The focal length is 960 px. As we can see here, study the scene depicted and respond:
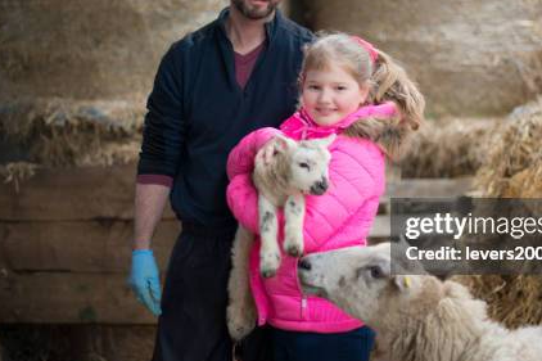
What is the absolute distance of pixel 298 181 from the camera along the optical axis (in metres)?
2.64

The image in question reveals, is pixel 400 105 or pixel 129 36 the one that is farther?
pixel 129 36

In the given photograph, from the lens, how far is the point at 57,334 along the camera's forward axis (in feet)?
16.9

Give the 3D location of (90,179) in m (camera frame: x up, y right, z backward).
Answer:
(0.01, -0.90, -4.86)

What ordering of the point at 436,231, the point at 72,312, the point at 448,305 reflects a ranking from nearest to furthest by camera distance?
the point at 448,305 < the point at 436,231 < the point at 72,312

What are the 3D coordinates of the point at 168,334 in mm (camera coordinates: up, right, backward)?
(-515, -340, -3245)

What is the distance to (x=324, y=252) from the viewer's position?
8.89ft

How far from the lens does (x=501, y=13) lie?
17.9ft

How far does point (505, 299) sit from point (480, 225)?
1.61 feet

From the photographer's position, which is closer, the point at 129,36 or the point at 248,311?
the point at 248,311

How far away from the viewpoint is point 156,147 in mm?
3225

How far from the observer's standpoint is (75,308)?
4892 mm

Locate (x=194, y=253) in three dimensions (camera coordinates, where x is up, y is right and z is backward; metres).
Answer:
(-0.24, -0.25, -3.21)

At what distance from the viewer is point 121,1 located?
16.4 ft

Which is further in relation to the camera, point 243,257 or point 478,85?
point 478,85

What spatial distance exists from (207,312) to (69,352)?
7.03ft

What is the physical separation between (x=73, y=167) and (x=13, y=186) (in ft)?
1.03

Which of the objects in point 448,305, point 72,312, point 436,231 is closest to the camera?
point 448,305

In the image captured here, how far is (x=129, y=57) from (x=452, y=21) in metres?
1.87

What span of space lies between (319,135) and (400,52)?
2903 millimetres

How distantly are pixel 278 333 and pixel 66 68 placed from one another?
263 cm

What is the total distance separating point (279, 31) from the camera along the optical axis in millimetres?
3217

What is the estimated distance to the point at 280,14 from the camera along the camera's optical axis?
332cm
